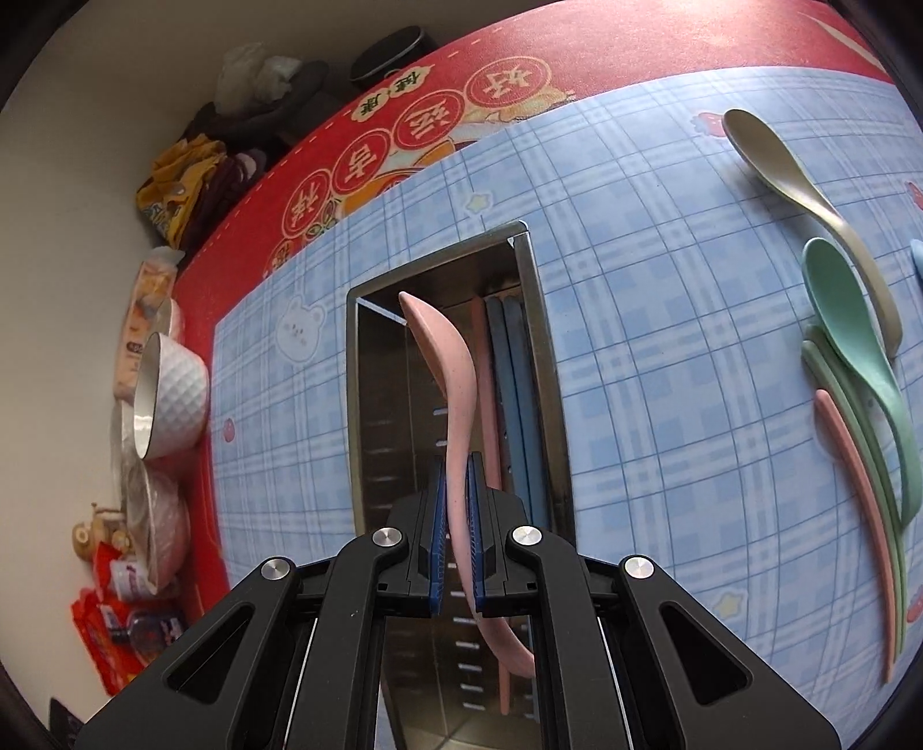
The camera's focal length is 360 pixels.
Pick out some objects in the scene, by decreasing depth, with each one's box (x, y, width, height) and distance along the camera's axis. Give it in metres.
- white textured bowl: [133, 333, 75, 126], 0.276 m
- metal cutlery tray: [346, 222, 229, 528], 0.152 m

